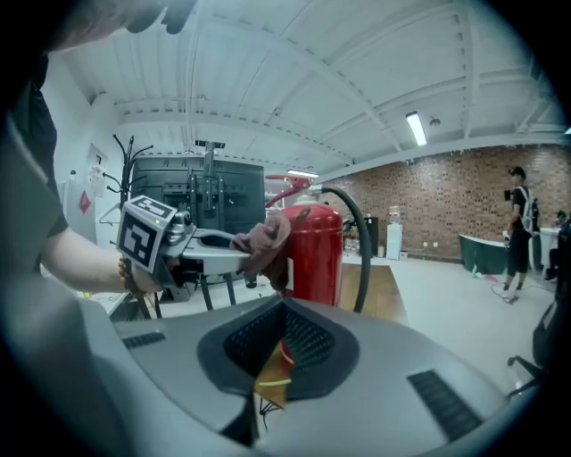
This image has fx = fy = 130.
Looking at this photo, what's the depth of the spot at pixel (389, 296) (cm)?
~48.9 centimetres.
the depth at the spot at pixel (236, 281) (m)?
~2.318 metres.
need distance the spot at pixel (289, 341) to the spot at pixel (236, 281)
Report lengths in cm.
~257.1 centimetres.
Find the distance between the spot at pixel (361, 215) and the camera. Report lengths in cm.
~19.1 centimetres.
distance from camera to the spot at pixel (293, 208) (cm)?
~21.1 centimetres.
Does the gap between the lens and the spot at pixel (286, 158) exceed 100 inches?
Yes.
